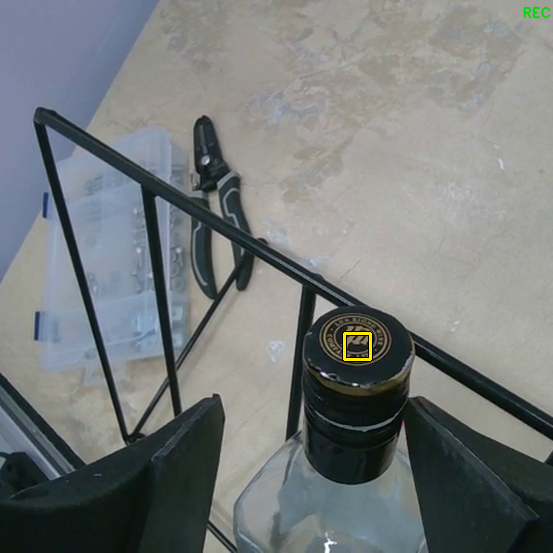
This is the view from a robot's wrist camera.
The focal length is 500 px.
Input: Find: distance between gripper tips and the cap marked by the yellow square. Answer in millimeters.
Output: About 30mm.
